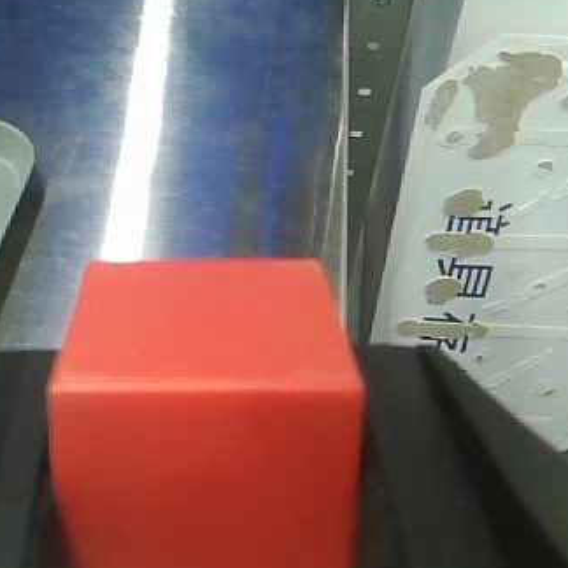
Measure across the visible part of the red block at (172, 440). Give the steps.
Real size ≈ 3.1 cm
Edge pixels: (51, 440), (360, 440)
Size in pixels = 360 - 51 = 309 px
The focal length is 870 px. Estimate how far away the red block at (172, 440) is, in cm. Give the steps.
Distance = focal length · real size / size in pixels = 870 · 3.1 / 309 = 8.7 cm
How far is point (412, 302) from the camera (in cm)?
101.0
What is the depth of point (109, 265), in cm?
10.9
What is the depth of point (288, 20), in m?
0.530
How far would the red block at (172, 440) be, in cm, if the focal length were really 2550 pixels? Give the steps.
Distance = focal length · real size / size in pixels = 2550 · 3.1 / 309 = 25.6 cm
